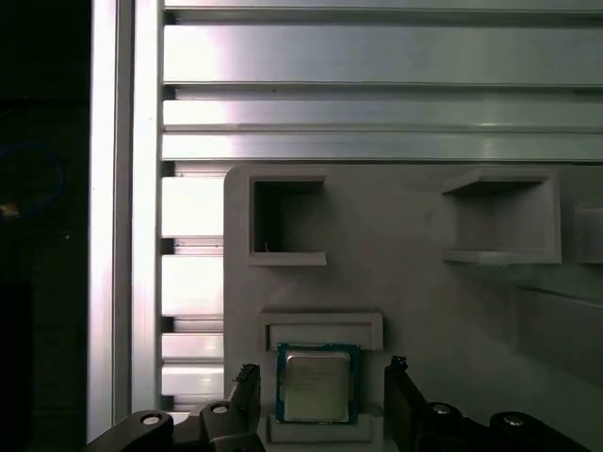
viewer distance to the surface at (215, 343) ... 190 mm
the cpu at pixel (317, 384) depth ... 169 mm
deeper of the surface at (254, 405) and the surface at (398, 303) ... The surface at (398, 303)
